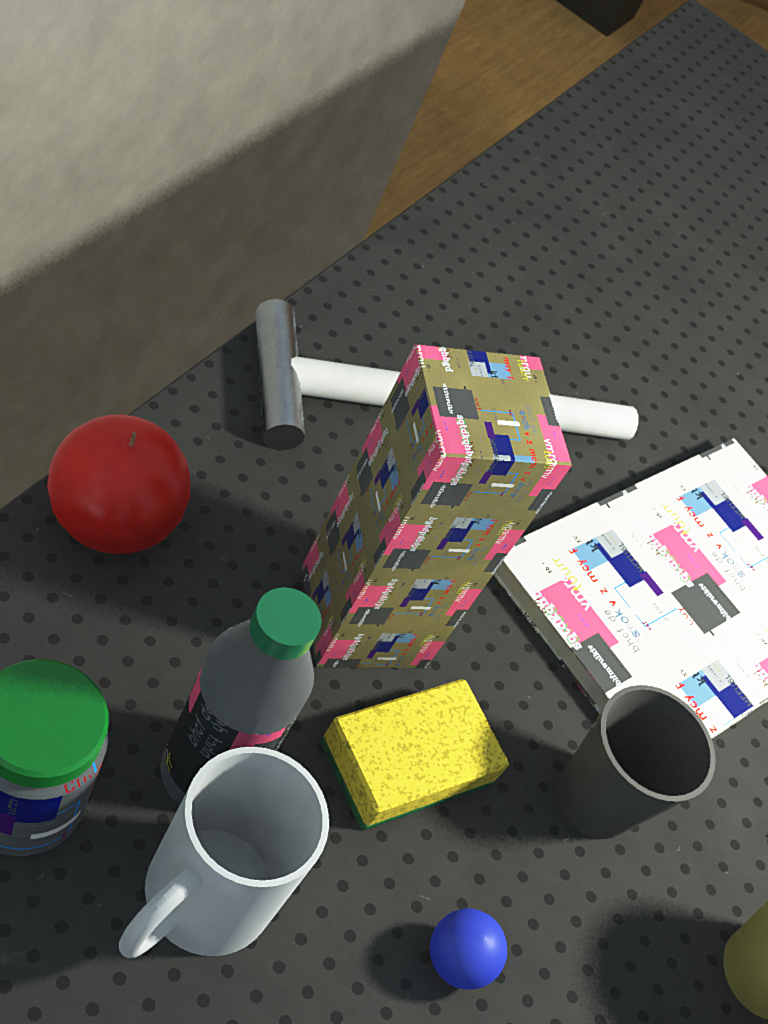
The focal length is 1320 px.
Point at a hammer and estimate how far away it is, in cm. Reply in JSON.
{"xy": [370, 387], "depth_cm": 88.6}
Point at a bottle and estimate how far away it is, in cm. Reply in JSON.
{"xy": [246, 687], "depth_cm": 60.1}
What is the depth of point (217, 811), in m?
0.669
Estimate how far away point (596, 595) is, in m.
0.851
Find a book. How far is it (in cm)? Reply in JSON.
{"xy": [659, 587], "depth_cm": 87.3}
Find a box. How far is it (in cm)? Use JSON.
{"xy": [432, 505], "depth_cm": 64.8}
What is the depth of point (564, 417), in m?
0.933
